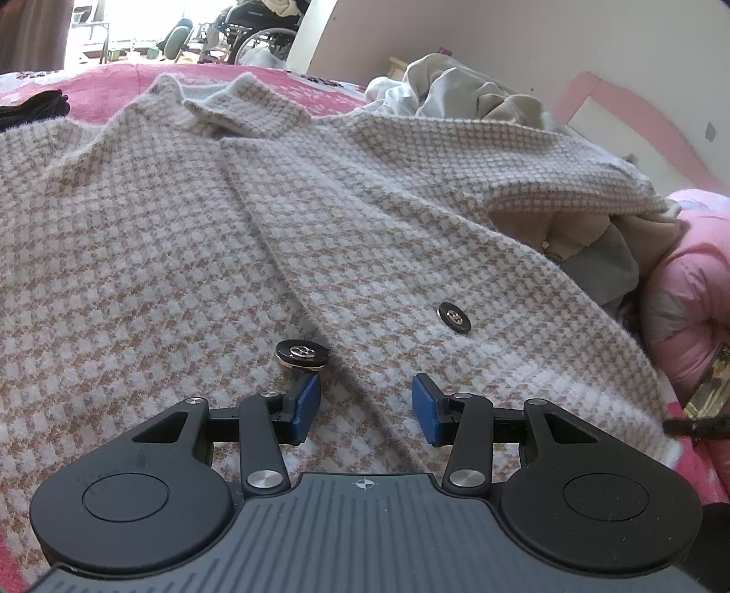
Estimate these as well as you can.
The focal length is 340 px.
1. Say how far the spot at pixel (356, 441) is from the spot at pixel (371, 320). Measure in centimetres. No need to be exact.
Just about 6cm.
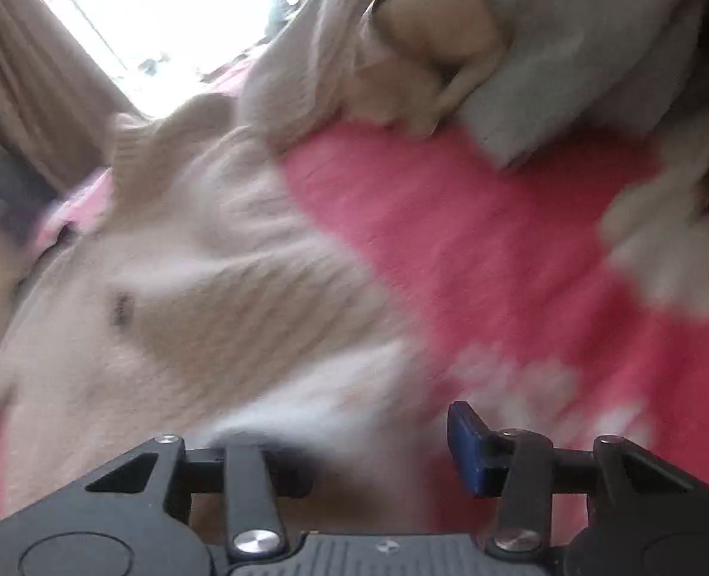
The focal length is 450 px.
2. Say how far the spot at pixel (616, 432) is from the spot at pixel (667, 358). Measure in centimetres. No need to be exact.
Just about 4cm.
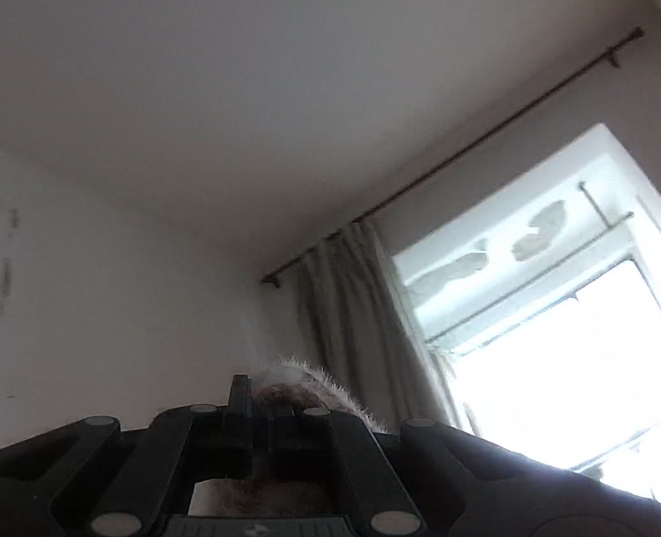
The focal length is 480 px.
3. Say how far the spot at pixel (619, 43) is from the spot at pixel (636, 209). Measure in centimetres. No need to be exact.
Just about 106cm.
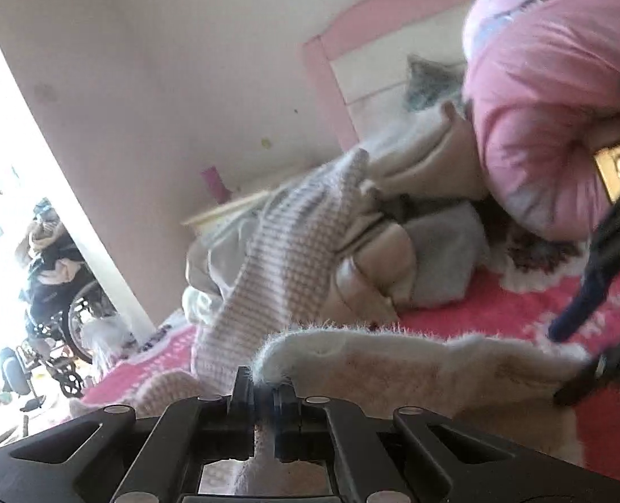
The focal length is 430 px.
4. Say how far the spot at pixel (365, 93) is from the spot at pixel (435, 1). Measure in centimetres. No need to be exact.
Just about 44cm.
